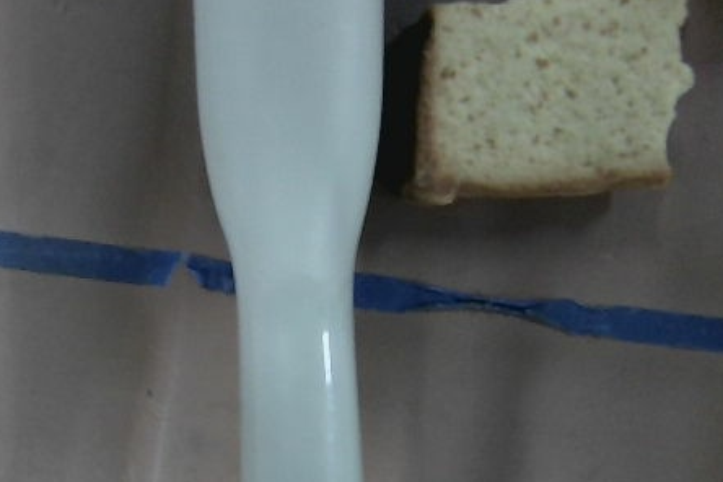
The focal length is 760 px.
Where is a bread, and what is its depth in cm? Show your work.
Position in the image: (551, 88)
Edge pixels: (422, 71), (679, 53)
Size in pixels = √((679 − 422)² + (71 − 53)²) = 258 px
Physical size ≈ 6.5 cm
Depth = focal length × physical size / size in pixels = 760 × 6.5 / 258 = 19.1 cm
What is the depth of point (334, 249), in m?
0.141
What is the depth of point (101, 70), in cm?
20.4
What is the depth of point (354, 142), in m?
0.140
